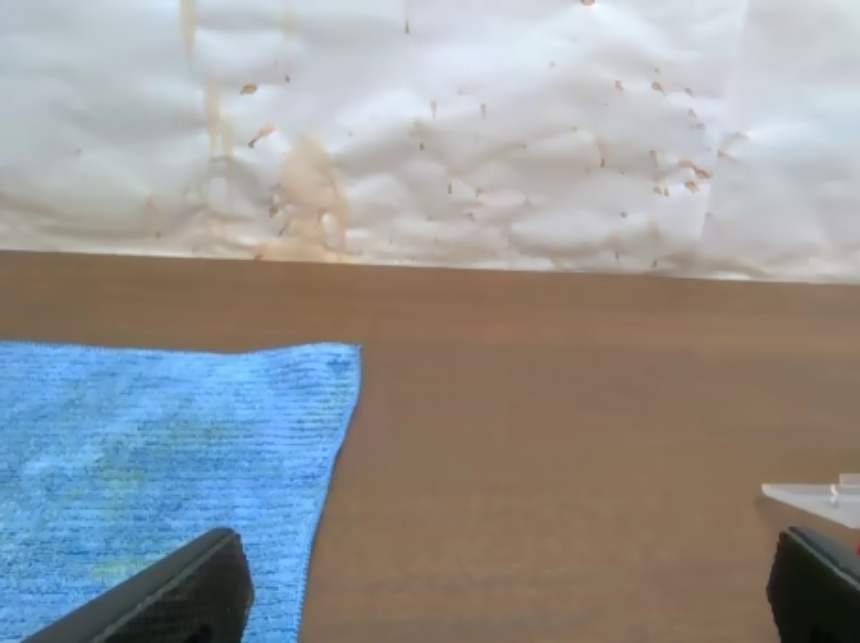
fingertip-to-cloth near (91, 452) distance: 34.0 cm
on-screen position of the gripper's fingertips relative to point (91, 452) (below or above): below
